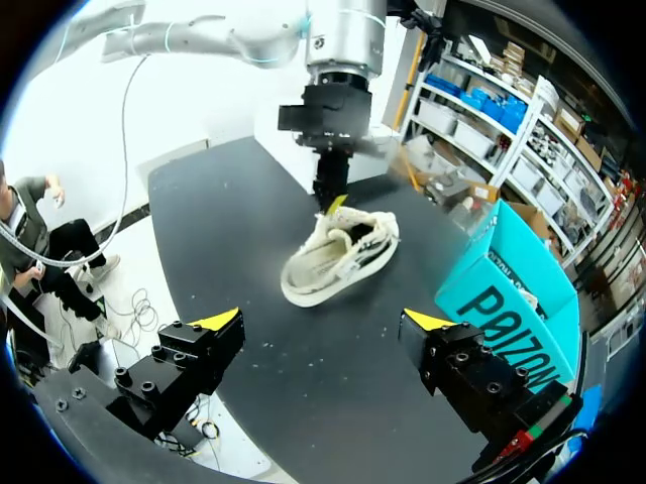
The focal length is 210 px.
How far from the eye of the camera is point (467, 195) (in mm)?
1582

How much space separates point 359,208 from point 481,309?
353mm

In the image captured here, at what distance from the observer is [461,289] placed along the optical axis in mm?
306

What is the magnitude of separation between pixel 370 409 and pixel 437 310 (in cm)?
22.6

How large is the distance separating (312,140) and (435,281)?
36.2 cm

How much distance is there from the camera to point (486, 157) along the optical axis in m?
1.590

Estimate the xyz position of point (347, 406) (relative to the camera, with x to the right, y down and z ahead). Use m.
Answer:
(0.034, 0.239, 0.233)

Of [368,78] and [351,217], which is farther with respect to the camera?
[351,217]

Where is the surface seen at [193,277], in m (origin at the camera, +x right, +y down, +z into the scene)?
(-0.230, 0.068, 0.322)

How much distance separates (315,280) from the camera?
324 millimetres

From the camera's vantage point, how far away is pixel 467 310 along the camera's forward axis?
0.305 meters

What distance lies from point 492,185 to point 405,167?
0.967 metres

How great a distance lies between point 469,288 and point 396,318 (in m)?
0.139

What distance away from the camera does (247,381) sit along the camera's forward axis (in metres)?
0.237

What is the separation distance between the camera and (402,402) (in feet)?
0.787

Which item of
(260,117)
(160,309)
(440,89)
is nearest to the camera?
(260,117)

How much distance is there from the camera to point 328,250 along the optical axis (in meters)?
0.346

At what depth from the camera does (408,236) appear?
0.474 m

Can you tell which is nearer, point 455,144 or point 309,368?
point 309,368

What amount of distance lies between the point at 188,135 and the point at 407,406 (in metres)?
1.471

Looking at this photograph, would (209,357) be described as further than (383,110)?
No

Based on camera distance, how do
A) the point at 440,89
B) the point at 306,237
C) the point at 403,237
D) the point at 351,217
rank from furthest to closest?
the point at 440,89, the point at 403,237, the point at 306,237, the point at 351,217

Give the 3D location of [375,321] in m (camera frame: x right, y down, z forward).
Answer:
(0.087, 0.136, 0.329)
